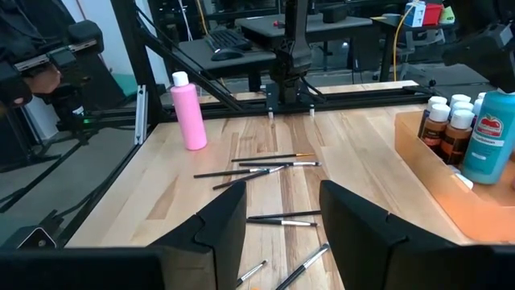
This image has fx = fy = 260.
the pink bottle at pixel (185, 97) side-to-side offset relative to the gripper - left 6.4in
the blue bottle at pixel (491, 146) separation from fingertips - 16.2in
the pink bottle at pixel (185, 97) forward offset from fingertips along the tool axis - 16.1in
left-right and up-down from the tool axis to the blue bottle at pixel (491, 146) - right 12.5in, then down 3.0in
